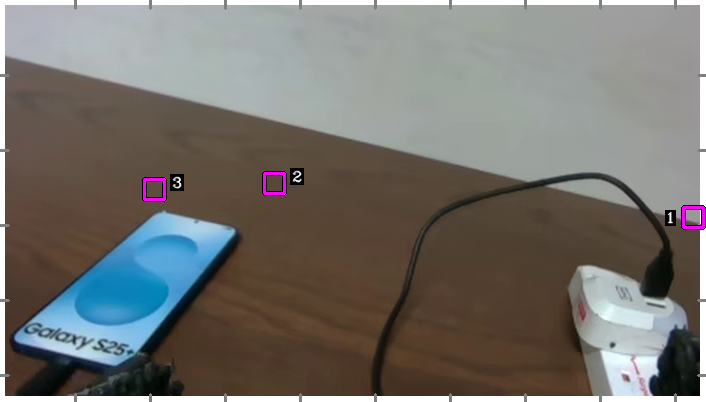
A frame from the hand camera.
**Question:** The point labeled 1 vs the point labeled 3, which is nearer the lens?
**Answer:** the point labeled 3

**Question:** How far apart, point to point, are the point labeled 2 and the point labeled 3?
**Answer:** 4 inches

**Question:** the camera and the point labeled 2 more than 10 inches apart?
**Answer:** yes

